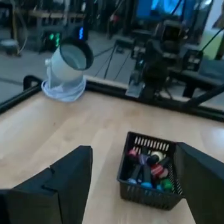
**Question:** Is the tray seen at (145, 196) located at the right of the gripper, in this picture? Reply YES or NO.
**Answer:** YES

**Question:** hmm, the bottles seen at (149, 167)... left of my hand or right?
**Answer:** right

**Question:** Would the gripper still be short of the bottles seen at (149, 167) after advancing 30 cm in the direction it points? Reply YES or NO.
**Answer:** NO

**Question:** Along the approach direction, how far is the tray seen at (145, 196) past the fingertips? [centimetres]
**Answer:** 16.5 cm

